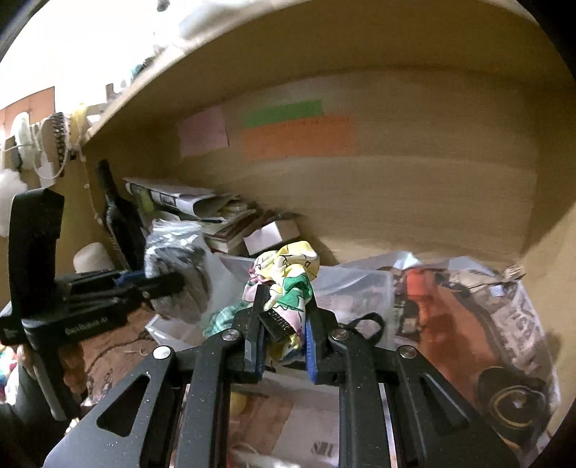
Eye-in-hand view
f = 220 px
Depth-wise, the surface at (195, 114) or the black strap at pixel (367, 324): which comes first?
That's the black strap at pixel (367, 324).
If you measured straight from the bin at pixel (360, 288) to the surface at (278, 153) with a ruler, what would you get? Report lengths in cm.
Close to 25.7 cm.
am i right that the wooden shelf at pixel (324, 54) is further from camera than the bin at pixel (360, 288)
no
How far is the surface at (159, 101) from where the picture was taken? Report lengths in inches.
The depth is 8.8 in.
